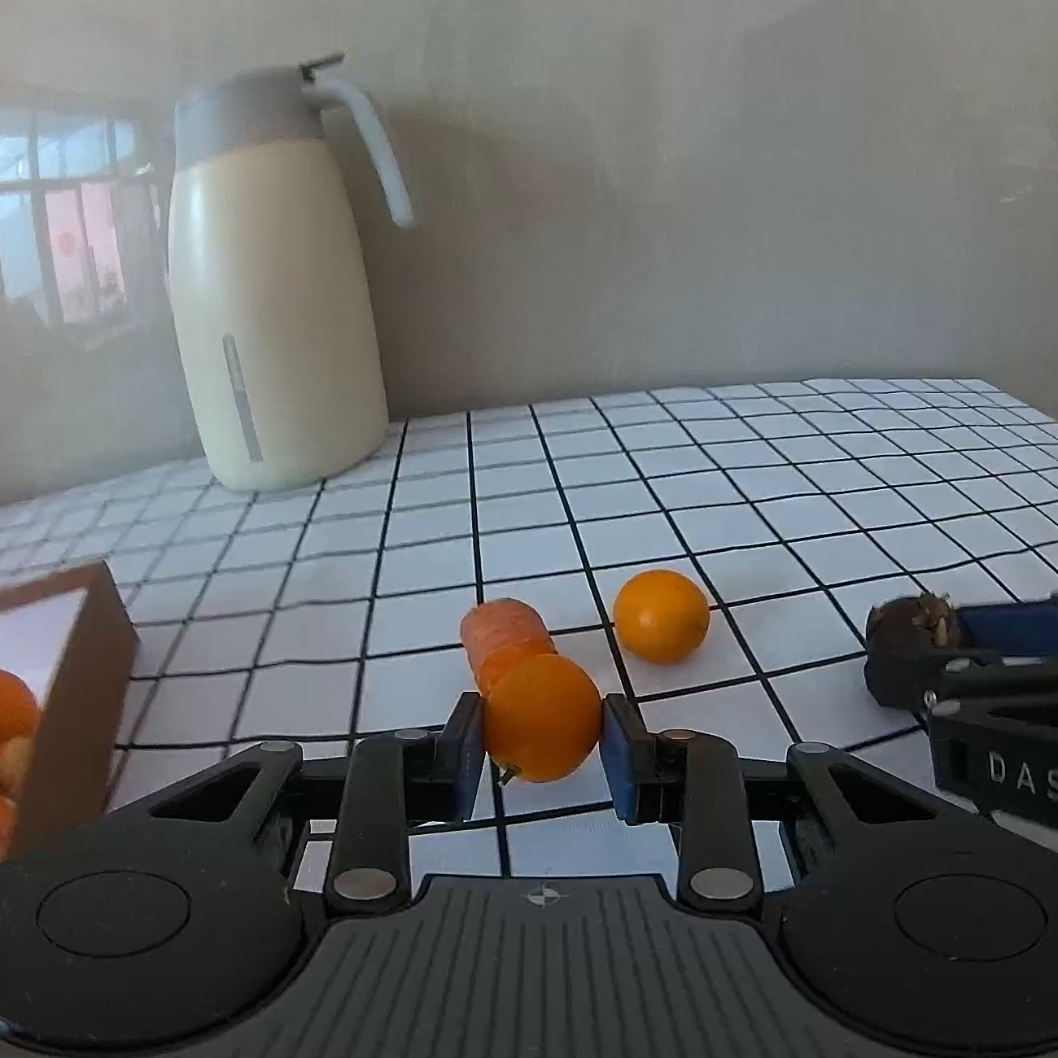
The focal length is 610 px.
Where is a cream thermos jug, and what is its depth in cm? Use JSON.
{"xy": [266, 266], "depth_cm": 29.3}
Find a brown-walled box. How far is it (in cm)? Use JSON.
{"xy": [94, 640], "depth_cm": 18.9}
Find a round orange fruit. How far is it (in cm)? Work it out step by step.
Pixel: (542, 718)
Edges: (542, 653), (542, 781)
Span in pixels = 781 - 653 = 128 px
Real span ≈ 3.2 cm
Distance = focal length * real span / span in pixels = 610 * 3.2 / 128 = 15.2 cm
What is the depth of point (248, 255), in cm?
28.6
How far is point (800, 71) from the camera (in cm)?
34.6
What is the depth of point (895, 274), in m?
0.447
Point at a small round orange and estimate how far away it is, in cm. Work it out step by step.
Pixel: (659, 615)
Edges: (625, 585), (697, 646)
Span in pixels = sqrt((697 - 625)^2 + (646 - 585)^2) = 94 px
Real span ≈ 3.3 cm
Distance = focal length * real span / span in pixels = 610 * 3.3 / 94 = 21.4 cm
